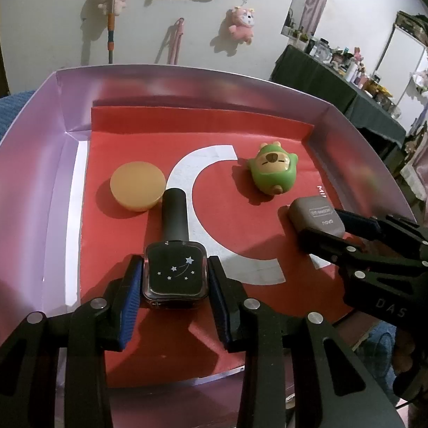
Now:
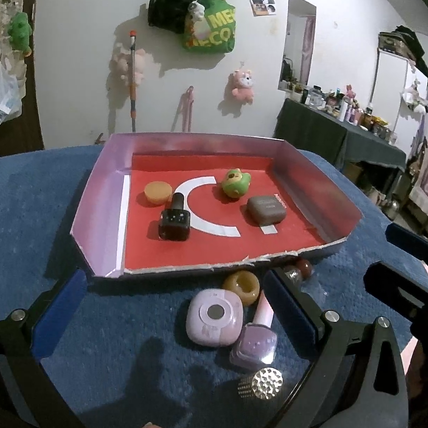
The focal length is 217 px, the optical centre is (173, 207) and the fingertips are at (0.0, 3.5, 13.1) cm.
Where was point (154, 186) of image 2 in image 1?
[131, 171]
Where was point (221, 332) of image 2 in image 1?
out of view
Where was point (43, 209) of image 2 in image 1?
out of view
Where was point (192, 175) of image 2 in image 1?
[197, 143]
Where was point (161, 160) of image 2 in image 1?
[144, 114]
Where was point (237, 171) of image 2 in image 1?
[280, 148]
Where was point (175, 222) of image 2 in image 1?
[180, 291]
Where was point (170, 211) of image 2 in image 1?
[166, 253]
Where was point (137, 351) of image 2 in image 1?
out of view
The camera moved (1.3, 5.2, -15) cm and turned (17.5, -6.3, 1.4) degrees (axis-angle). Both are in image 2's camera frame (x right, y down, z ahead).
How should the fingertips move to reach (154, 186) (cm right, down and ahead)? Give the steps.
Same point in image 1: (131, 171)
Lens distortion: small
Corrected for the turn = (131, 171) rotated by (-17.5, 6.3, -1.4) degrees = (156, 239)
Disparity in y = 239 - 186 = 53 px
Pixels from centre = 239 - 207 = 32 px
Depth = (focal length * move down - pixels from centre * move ahead) / disparity = (217 * 5.2 - 32 * (-15)) / 53 = (1128.4 - (-480)) / 53 = 1608.4 / 53 = 30.3 cm
Right of the camera = (x - centre x) * depth / focal length = (154 - 173) * 30.3 / 217 = -2.7 cm
Down from the camera = (y - centre y) * depth / focal length = (186 - 207) * 30.3 / 217 = -2.9 cm
From the fingertips = (right, down, depth) - fingertips = (-2.7, -2.9, 30.3) - (0.0, 3.5, 13.1) = (-2.7, -6.4, 17.2) cm
If I closed now, would that point be between the fingertips? no
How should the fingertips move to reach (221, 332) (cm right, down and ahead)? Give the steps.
Same point in image 1: out of view, so can't triangulate
Depth: about 14.2 cm
Right of the camera: about 3.6 cm
Down from the camera: about 9.4 cm
From the fingertips = (right, down, depth) - fingertips = (3.6, 9.4, 14.2) - (0.0, 3.5, 13.1) = (3.6, 5.9, 1.1) cm
If I closed now, would that point be between the fingertips? no
